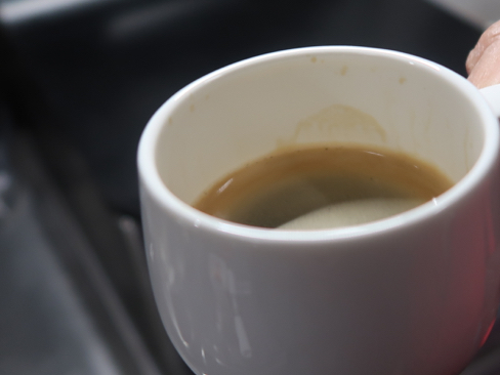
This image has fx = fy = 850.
<question>How big is the cup rim along its longest side?</question>
<answer>6cm</answer>
